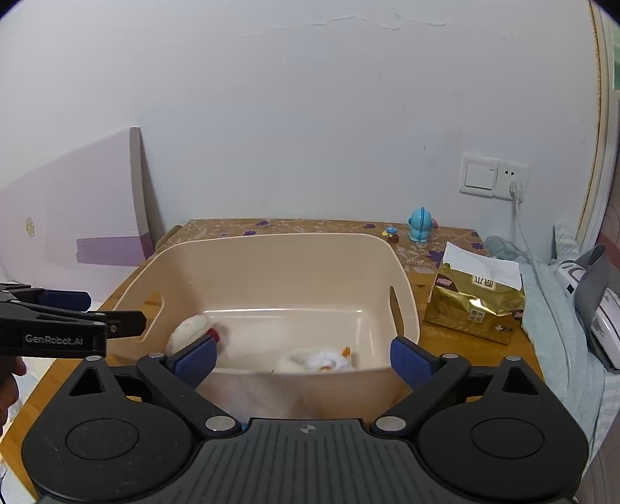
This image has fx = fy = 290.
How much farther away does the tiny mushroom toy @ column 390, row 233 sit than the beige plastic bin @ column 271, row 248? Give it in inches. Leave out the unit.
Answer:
7.4
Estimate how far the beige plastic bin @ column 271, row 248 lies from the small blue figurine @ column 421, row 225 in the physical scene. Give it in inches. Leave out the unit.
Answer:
12.6
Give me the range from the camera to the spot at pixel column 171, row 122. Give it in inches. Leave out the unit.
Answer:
23.0
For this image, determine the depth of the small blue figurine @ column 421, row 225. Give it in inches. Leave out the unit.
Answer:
21.0
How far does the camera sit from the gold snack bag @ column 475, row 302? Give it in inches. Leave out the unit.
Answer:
12.5
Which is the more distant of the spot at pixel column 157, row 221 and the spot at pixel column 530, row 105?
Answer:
spot at pixel column 157, row 221
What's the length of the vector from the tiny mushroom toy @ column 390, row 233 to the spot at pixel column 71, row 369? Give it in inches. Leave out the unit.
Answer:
24.7
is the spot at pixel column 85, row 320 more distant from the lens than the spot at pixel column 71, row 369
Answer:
No.
